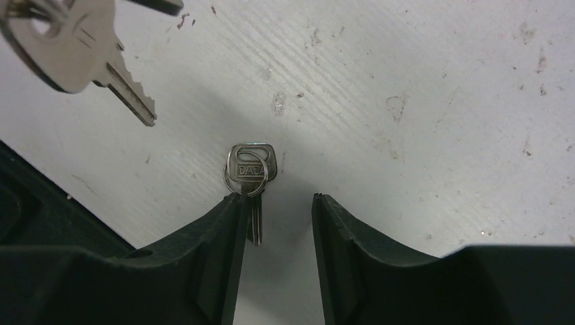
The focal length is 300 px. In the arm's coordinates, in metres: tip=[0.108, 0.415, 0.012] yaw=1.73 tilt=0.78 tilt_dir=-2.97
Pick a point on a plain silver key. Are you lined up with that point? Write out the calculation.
Plain silver key: at (251, 170)
Where the gripper would land if lowered straight down: (279, 196)
Error right in the picture ≈ -0.014 m
Error up in the picture ≈ 0.013 m
Picture right, in the arm's axes = (cos(yaw), sin(yaw)) = (cos(1.73), sin(1.73)) = (-0.159, 0.987)
Picture up, in the arm's axes = (-sin(yaw), cos(yaw)) = (-0.987, -0.159)
Move = error right × picture right + error up × picture up = -0.014 × (-0.159, 0.987) + 0.013 × (-0.987, -0.159) = (-0.011, -0.016) m
Target = tip + move = (0.108, 0.415) + (-0.011, -0.016) = (0.097, 0.399) m
Length of the move = √((-0.011)² + (-0.016)²) = 0.019 m
Lined up (within 0.02 m)? 0.019 < 0.02, so yes
